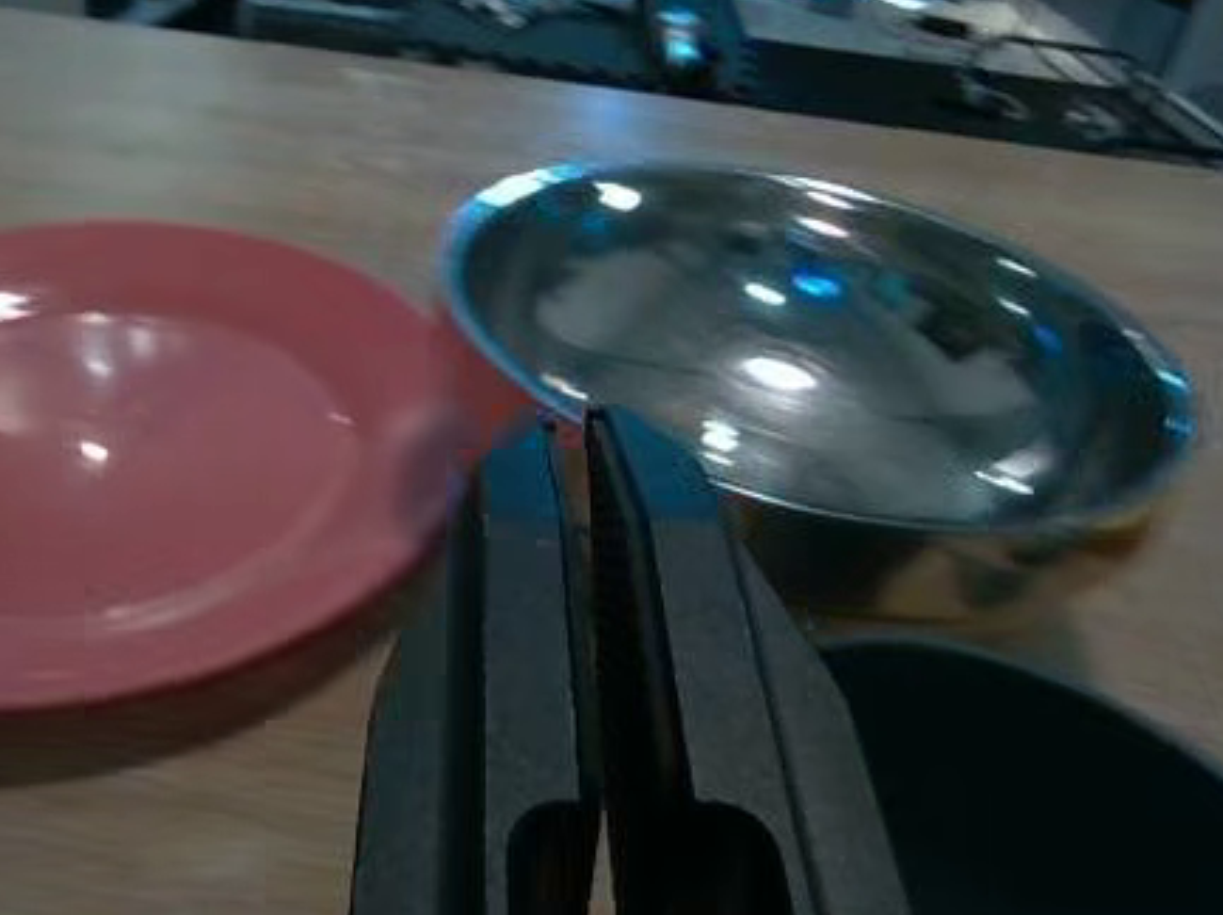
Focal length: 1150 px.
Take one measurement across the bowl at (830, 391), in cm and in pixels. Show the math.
Physical size ≈ 15.4 cm
Edge pixels: (451, 223), (1140, 529)
Size in the image = sqrt((1140 - 451)^2 + (529 - 223)^2) = 754 px
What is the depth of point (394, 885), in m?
0.064
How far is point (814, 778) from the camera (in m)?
0.069
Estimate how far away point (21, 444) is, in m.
0.297
